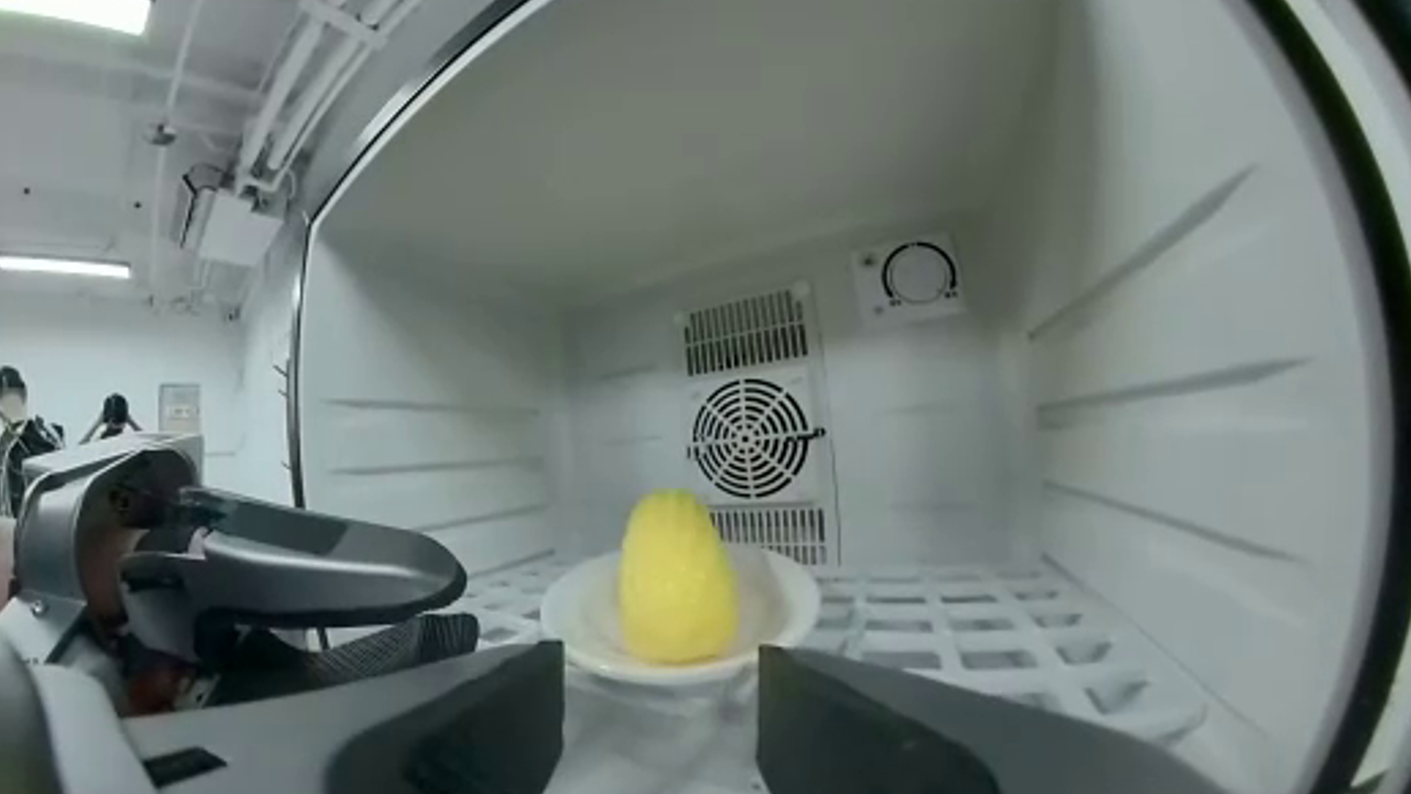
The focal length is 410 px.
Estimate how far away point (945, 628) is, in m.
0.14
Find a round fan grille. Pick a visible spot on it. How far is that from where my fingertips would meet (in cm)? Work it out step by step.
Where the fingertips would meet: pixel (637, 633), depth: about 10.7 cm
Round fan grille: pixel (749, 427), depth: about 27.3 cm
Ahead = object depth - fingertip depth = 27.3 - 10.7 = 16.6 cm
Right of the fingertips: about 6.4 cm
Down from the fingertips: about -6.1 cm
Distance = sqrt(ahead^2 + right^2 + down^2) = sqrt(16.6^2 + 6.4^2 + (-6.1)^2) = 18.8 cm
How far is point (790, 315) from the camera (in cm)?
26.0
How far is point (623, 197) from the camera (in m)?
0.21
